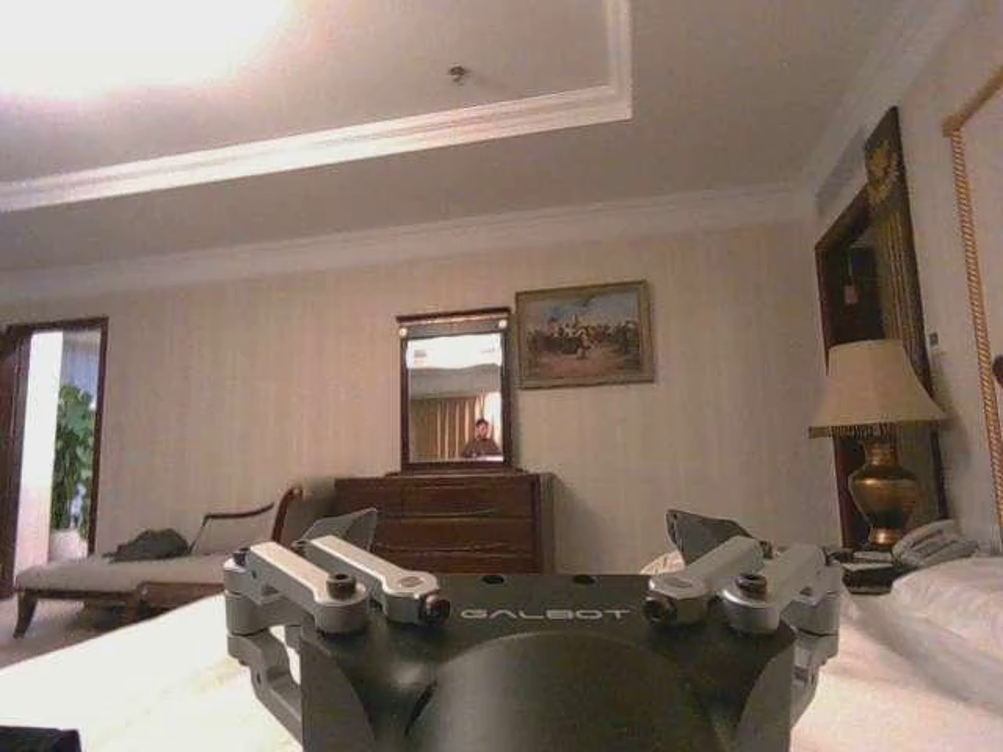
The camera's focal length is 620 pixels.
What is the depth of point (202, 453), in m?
4.021
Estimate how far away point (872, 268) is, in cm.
297.9
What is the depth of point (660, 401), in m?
3.431
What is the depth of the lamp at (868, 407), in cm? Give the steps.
True size ≈ 56.7 cm
Edge pixels: (837, 345), (915, 502)
Size in pixels = sqrt((915 - 837)^2 + (502 - 345)^2) = 175 px
Depth = focal length * true size / size in pixels = 620 * 56.7 / 175 = 200.9 cm
